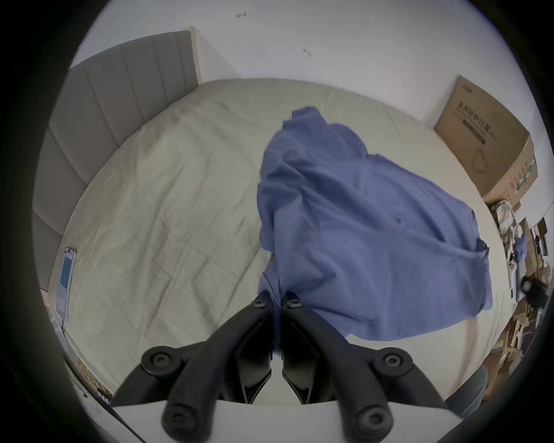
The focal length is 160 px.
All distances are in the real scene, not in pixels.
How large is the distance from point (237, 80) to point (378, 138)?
75.0cm

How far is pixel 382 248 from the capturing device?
19.4 cm

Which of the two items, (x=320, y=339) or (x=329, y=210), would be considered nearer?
(x=320, y=339)

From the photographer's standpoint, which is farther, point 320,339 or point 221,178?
point 221,178

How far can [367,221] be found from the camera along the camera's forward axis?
20.7 cm

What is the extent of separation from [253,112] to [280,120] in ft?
0.290

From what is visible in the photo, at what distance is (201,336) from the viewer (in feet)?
0.438

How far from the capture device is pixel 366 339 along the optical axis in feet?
0.467

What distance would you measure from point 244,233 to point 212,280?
6.9 cm

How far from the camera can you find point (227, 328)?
6.5 cm

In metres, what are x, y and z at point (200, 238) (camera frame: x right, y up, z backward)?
(-0.096, -0.020, -0.191)

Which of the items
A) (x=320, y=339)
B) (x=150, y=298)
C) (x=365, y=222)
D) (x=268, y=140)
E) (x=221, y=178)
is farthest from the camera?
(x=268, y=140)

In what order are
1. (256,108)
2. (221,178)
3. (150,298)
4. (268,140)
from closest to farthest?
1. (150,298)
2. (221,178)
3. (268,140)
4. (256,108)

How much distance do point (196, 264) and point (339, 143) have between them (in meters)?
0.318

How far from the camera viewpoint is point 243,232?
7.83 inches

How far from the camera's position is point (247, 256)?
0.184 m

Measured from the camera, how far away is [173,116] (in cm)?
38.3

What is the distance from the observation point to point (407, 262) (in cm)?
18.3

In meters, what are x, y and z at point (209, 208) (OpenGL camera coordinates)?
(-0.093, 0.019, -0.213)

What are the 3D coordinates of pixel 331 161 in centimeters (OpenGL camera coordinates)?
(9.4, 10.6, -26.4)

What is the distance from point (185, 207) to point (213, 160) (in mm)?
105

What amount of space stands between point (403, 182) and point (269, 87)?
0.610 m

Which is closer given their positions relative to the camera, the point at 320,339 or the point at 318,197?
the point at 320,339
